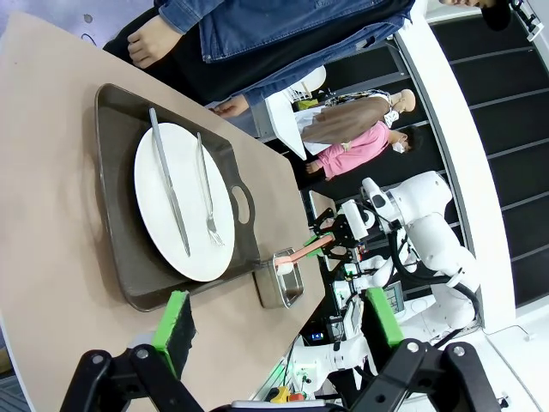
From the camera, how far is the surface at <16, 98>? ~22.9 cm
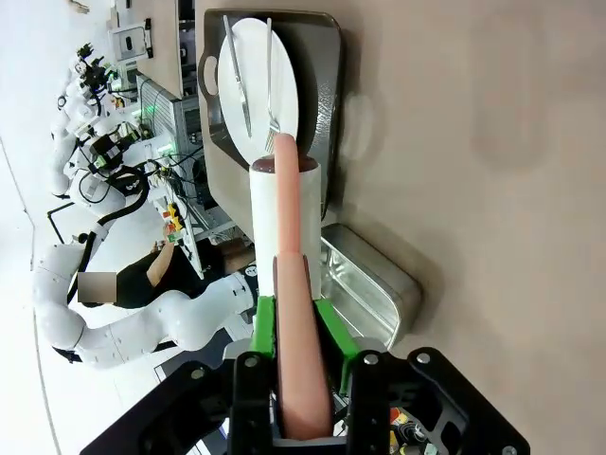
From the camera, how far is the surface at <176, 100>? ~157.4 cm
